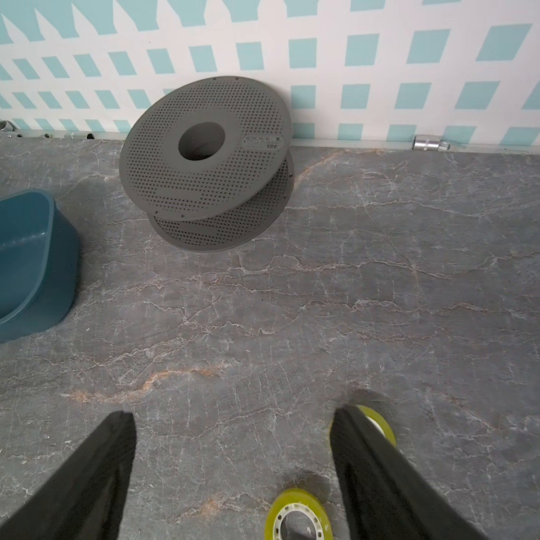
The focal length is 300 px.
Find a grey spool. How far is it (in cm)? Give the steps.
Location: (217, 233)
Endpoints: (168, 242), (293, 185)
Apparent size = √((293 − 168)² + (242 − 185)²) = 137 px
Physical size ≈ 16.3 cm
Distance from the camera = focal length × physical size / apparent size = 300 × 16.3 / 137 = 35.7 cm
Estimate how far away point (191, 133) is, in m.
0.355
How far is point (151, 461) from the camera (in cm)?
26.7
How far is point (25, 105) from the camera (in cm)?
53.8
